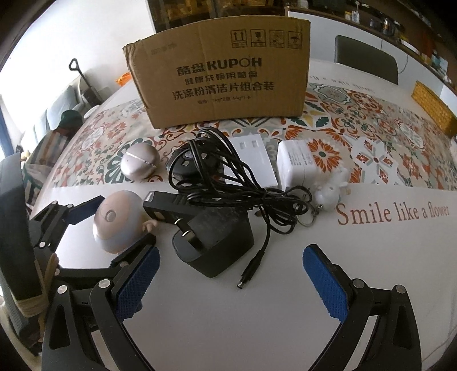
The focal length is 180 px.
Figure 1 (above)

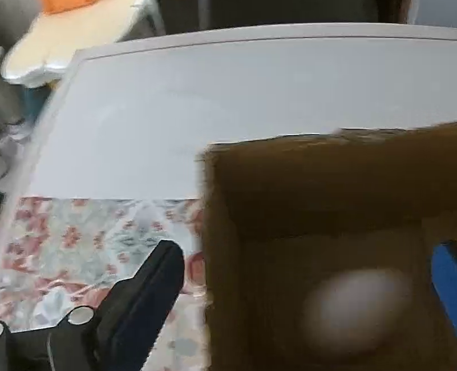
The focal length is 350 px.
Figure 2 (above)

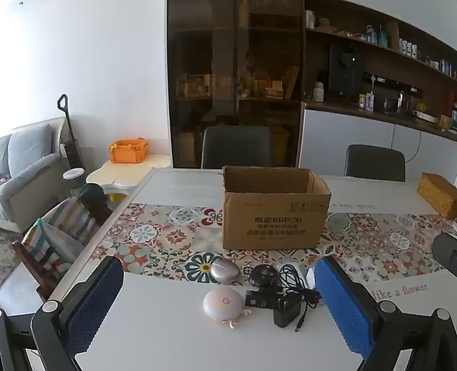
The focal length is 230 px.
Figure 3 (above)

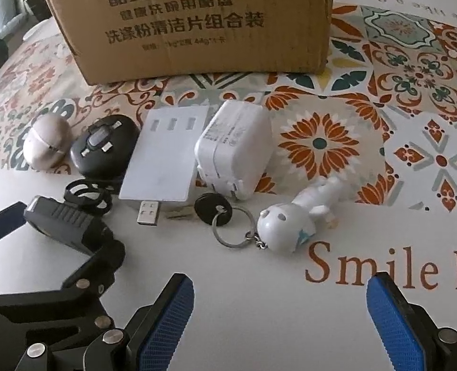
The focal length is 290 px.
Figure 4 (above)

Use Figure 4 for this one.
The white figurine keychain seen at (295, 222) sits 137 mm from the camera.
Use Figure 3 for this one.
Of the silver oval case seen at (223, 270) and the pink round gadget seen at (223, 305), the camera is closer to the pink round gadget.
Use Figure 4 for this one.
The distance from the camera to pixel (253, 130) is 147 mm.
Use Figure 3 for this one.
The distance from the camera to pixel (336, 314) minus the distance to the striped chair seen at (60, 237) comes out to -407 mm.
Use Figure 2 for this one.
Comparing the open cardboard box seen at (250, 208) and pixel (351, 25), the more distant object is pixel (351, 25).
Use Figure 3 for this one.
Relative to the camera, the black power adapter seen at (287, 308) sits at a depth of 328 mm.
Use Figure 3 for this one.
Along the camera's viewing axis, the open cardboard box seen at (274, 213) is 471 mm out.
